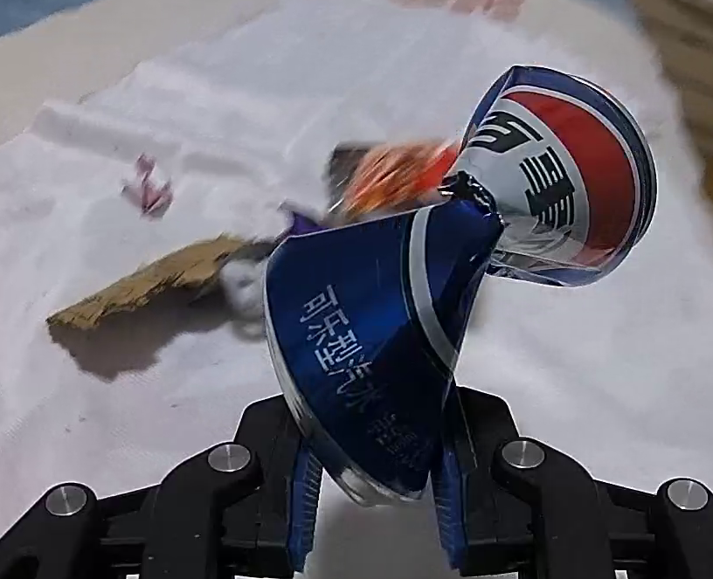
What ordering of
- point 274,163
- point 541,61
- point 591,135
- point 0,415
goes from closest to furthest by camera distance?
point 591,135
point 0,415
point 274,163
point 541,61

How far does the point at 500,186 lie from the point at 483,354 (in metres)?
0.175

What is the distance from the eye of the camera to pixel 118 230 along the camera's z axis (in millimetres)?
312

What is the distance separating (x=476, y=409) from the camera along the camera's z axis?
0.098 meters

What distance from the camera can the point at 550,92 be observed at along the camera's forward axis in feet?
0.316

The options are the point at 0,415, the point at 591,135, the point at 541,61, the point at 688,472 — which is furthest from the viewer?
the point at 541,61

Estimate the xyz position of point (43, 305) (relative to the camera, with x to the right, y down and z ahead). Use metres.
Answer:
(-0.167, 0.012, 0.253)

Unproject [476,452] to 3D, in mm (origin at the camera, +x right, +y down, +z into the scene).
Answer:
(20, 28, 88)

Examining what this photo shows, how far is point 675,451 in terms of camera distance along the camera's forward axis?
0.737 ft

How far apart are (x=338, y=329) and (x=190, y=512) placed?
3.7 cm

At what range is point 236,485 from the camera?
0.255 ft

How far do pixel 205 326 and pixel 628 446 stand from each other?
0.206 m

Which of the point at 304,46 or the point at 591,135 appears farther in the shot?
the point at 304,46

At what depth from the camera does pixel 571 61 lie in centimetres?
54.4

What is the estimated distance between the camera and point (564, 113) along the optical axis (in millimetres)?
95

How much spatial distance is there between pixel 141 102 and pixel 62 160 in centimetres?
10.9

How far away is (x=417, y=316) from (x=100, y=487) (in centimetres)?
14.8

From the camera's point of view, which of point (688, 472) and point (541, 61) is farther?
point (541, 61)

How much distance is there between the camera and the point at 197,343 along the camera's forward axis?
9.43 inches

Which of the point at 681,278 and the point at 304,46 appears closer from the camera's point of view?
the point at 681,278

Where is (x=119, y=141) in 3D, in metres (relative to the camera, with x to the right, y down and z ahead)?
(-0.189, -0.113, 0.385)

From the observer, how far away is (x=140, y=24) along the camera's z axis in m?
0.609

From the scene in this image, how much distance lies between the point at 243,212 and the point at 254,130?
0.403 feet
